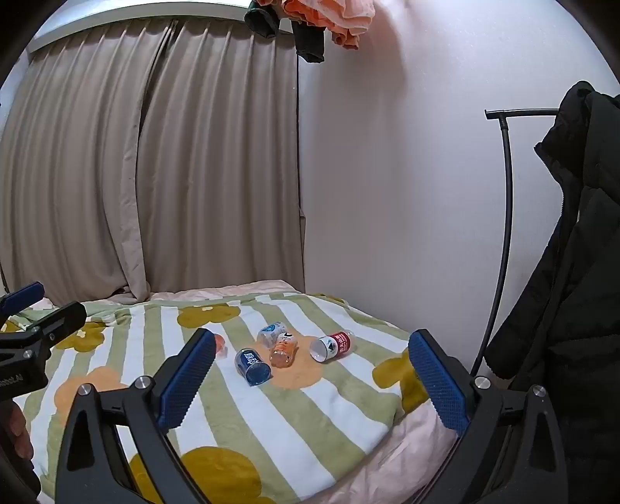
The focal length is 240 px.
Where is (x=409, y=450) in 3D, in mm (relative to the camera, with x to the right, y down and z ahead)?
(182, 340, 311)

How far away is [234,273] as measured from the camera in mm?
1358

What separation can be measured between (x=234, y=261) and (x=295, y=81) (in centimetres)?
128.1

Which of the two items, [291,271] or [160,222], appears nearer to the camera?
[160,222]

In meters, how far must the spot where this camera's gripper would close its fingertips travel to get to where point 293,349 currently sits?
0.498

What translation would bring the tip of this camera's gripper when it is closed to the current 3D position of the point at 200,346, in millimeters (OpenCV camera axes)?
(-50, -1, -36)

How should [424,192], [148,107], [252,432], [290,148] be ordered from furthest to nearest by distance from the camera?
1. [290,148]
2. [148,107]
3. [424,192]
4. [252,432]

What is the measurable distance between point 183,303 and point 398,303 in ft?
2.840

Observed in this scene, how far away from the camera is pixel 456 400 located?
0.064 metres

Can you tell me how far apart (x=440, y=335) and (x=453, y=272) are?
0.228 m

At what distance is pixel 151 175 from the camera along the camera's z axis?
3.231 ft

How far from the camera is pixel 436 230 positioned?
0.710 m

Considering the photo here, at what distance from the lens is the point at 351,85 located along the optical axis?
0.912 metres

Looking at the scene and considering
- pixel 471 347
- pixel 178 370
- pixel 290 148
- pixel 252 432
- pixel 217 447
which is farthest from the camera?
pixel 290 148

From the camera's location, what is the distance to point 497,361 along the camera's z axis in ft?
1.322

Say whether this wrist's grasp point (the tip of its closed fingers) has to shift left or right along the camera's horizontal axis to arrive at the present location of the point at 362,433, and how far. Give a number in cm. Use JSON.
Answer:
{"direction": "right", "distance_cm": 9.0}

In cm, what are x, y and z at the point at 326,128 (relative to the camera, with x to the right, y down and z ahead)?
(8.2, -73.4, 112.7)

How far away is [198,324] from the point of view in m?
0.718

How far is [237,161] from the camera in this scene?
1217 millimetres

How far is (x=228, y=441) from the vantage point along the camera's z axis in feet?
1.029

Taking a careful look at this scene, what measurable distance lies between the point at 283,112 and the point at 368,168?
2.623ft

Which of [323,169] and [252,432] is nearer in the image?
[252,432]

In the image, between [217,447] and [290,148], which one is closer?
[217,447]

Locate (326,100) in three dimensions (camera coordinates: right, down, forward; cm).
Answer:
(8.6, -90.5, 108.9)

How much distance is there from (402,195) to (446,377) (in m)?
0.850

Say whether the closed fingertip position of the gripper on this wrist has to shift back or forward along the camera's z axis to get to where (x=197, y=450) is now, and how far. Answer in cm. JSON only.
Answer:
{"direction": "forward", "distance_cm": 14.8}

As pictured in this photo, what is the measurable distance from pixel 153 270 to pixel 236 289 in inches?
19.07
